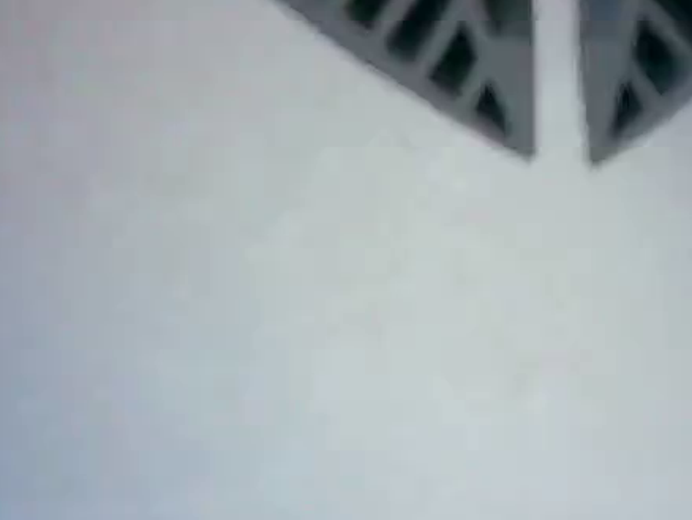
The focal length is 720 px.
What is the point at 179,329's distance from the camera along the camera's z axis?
0.593 feet

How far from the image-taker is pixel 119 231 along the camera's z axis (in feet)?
0.629

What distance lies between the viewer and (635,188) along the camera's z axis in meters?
0.210

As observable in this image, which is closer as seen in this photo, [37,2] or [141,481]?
[141,481]

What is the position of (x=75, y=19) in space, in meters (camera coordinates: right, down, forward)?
(-0.083, -0.074, 0.223)

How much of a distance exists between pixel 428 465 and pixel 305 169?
0.289 ft

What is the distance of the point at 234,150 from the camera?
206 millimetres

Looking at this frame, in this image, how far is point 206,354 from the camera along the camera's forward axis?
17.8cm

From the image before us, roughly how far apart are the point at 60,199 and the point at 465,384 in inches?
4.66

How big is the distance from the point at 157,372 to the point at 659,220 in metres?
0.143

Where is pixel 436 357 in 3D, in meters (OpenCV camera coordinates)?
(0.023, 0.025, 0.183)

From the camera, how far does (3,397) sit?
0.170 meters

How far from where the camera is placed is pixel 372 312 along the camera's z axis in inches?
7.35

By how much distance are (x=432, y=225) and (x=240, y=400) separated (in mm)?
71

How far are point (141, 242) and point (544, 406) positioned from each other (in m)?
0.112

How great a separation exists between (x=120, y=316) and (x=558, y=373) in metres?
0.112

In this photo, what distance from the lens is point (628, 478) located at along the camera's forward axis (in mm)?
173

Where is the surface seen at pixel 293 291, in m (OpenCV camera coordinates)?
(-0.014, 0.008, 0.188)

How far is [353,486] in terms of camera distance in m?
0.167
